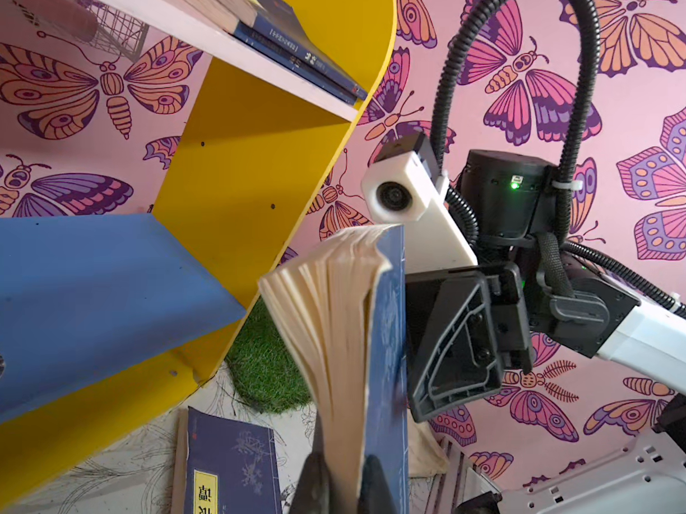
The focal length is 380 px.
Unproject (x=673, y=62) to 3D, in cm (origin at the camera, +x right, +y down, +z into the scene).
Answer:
(48.6, -26.7, 55.4)

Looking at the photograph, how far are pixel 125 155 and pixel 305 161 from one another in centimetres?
43.0

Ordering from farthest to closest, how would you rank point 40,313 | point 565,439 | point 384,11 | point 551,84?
point 565,439 > point 551,84 > point 384,11 > point 40,313

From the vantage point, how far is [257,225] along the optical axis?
1.538ft

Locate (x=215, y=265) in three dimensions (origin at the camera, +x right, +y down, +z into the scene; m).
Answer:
(-0.170, 0.010, 0.504)

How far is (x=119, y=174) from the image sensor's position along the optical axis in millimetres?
690

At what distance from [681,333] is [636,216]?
0.355 m

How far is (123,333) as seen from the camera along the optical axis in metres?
0.353

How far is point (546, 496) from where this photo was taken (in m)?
0.417

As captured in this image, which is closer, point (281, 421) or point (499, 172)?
point (499, 172)

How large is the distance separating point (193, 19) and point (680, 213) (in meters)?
0.696

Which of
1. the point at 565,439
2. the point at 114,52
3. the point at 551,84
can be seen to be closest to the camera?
the point at 114,52

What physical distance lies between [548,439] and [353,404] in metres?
0.753

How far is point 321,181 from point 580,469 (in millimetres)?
424

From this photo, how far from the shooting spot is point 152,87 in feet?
2.103

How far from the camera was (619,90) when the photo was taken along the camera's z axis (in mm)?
583

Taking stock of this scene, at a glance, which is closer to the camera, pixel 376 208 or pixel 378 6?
pixel 376 208

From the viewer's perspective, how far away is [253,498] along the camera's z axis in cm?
44.1

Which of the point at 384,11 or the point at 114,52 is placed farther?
the point at 114,52

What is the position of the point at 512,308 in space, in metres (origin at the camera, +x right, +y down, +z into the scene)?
(0.103, 0.030, 0.229)

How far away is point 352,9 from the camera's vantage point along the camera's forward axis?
384 mm

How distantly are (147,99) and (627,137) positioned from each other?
779mm

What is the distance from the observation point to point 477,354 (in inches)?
8.45
